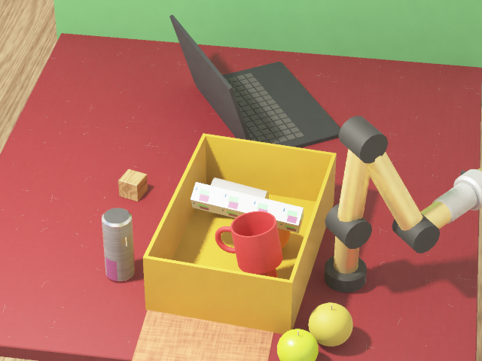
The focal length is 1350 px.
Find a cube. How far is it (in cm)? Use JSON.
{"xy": [132, 185], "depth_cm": 258.9}
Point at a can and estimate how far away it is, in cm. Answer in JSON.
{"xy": [118, 244], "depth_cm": 236.5}
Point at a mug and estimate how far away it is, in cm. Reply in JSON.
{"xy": [254, 242], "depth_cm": 230.1}
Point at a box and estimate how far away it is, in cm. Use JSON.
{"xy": [245, 205], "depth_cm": 239.9}
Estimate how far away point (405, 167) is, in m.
2.701
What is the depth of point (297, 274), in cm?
228.6
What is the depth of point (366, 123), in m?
2.240
